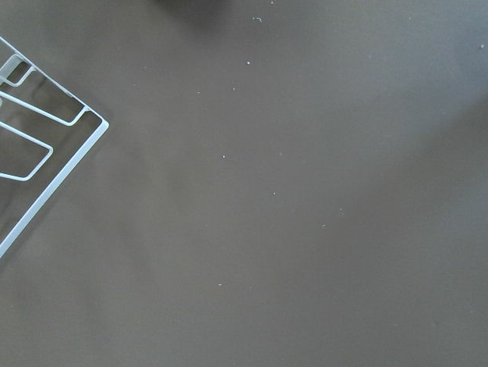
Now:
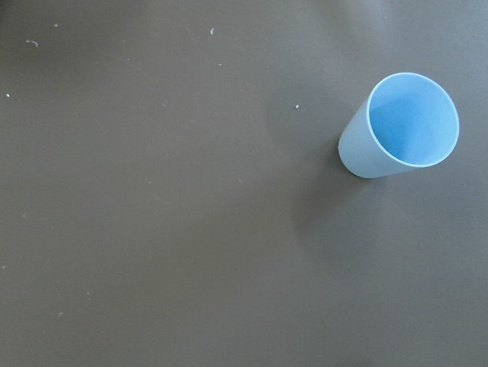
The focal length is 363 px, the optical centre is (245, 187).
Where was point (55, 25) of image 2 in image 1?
[272, 2]
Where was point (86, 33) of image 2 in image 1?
[296, 5]
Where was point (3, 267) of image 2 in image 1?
[274, 194]
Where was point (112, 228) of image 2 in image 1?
[349, 157]
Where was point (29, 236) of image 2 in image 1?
[288, 169]
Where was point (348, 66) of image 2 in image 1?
out of view
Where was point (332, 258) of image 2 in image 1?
out of view
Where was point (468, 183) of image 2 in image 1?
out of view
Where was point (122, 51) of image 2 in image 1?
[327, 16]
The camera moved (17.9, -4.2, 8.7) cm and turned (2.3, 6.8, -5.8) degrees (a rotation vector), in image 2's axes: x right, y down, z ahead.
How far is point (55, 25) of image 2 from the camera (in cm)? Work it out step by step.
Match in image 1: (272, 2)
Lens distortion: small
Corrected for the turn = (272, 2) rotated by (-2.3, -6.8, 5.8) degrees = (246, 22)
Parallax in x = 246 - 55 = 191 px
Pixels from centre = 246 - 245 = 1 px
Depth = (focal length * move right - pixels from centre * move ahead) / parallax = (363 * 17.9 - 1 * 8.7) / 191 = (6497.7 - 8.7) / 191 = 6489 / 191 = 34.0 cm
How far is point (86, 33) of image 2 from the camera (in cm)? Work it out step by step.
Match in image 1: (296, 5)
Lens distortion: small
Corrected for the turn = (296, 5) rotated by (-2.3, -6.8, 5.8) degrees = (269, 29)
Parallax in x = 269 - 86 = 183 px
Pixels from centre = 269 - 245 = 24 px
Depth = (focal length * move right - pixels from centre * move ahead) / parallax = (363 * 17.9 - 24 * 8.7) / 183 = (6497.7 - 208.8) / 183 = 6288.9 / 183 = 34.4 cm
